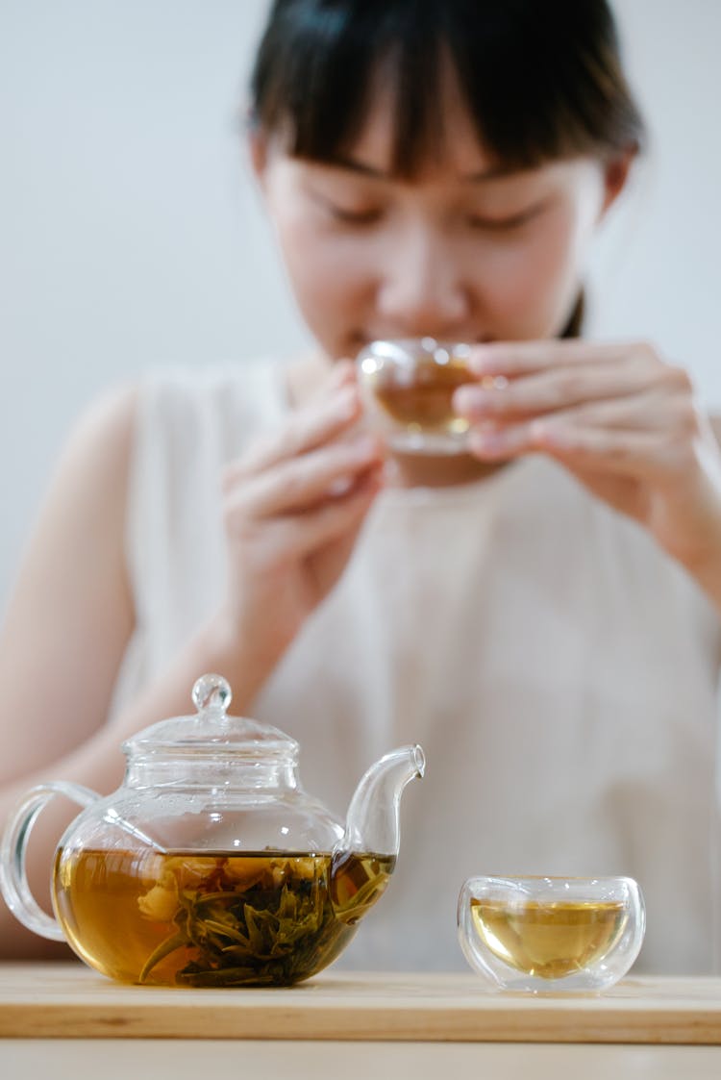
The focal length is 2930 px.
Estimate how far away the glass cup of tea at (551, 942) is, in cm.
105.6
